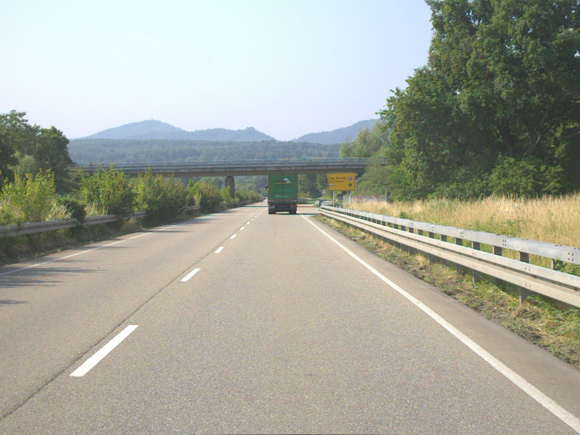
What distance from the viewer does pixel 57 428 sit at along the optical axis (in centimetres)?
831

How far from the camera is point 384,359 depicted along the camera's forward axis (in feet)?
38.9

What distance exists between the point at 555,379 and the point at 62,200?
28.3m

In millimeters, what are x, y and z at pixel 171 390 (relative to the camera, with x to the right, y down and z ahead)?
(-947, 1373, 9939)

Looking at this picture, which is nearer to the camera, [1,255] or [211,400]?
[211,400]

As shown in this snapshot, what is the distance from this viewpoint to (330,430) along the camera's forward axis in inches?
323

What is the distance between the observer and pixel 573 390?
10025 millimetres

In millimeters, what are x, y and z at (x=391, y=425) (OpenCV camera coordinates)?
(698, 1414, 8515)

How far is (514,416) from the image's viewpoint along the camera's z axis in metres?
8.90

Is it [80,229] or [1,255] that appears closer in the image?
[1,255]

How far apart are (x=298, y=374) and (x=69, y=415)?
8.88ft

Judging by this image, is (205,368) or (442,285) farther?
(442,285)

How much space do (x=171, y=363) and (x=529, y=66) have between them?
2779 inches

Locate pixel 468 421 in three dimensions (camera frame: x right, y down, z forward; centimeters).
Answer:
(125, 141, 868)

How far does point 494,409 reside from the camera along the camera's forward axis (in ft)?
29.9

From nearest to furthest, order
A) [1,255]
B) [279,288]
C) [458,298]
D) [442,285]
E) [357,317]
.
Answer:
1. [357,317]
2. [458,298]
3. [279,288]
4. [442,285]
5. [1,255]

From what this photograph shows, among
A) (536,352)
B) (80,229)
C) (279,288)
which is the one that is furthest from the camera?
(80,229)

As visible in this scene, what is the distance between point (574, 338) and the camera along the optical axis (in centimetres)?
1322

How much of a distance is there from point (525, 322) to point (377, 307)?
7.48 ft

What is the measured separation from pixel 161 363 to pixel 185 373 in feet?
2.28

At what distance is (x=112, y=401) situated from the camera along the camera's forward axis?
369 inches

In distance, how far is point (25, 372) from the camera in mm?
10937

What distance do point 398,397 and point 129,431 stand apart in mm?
2390
